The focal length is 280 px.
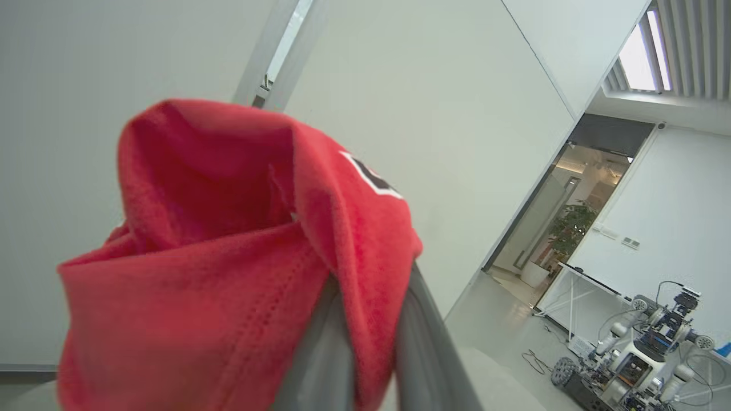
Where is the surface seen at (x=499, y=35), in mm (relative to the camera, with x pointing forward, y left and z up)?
(725, -355, 445)

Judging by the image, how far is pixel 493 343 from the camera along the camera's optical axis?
7.281 feet

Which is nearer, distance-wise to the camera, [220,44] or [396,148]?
[220,44]

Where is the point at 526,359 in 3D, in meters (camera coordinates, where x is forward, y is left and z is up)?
(2.234, -1.317, -1.261)

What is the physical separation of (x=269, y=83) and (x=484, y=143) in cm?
65.2

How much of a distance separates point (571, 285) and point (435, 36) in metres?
3.618

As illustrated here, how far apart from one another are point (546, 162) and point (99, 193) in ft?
4.295

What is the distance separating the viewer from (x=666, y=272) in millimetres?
2505

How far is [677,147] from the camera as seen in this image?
106.25 inches

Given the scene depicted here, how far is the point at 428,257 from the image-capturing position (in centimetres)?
97.6

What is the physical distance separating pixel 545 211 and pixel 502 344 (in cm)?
280.3

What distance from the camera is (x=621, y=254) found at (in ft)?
9.361

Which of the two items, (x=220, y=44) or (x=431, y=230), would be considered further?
(x=431, y=230)

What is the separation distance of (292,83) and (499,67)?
0.584m

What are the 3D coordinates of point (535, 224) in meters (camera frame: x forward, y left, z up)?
(4.345, -2.675, -0.308)

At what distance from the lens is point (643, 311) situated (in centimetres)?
160.6

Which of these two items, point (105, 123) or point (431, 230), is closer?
point (105, 123)

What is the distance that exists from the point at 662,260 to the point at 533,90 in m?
2.986

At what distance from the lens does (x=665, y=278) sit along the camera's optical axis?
2.522 m

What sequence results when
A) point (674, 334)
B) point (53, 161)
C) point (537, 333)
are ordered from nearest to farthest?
point (53, 161) → point (674, 334) → point (537, 333)

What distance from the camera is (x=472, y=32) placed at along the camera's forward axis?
68.2 cm

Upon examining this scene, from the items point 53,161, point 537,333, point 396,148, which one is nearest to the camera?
point 53,161

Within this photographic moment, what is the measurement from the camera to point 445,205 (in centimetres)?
90.5
